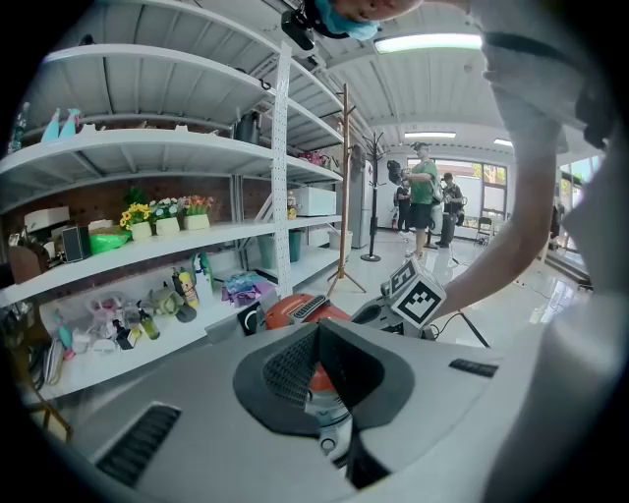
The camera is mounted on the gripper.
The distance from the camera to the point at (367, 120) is 277 centimetres.
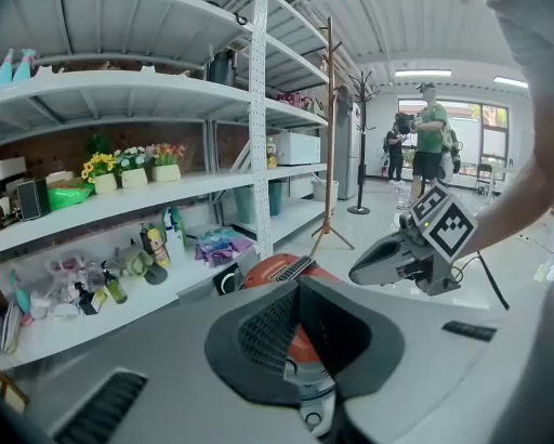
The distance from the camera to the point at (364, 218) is 174 centimetres.
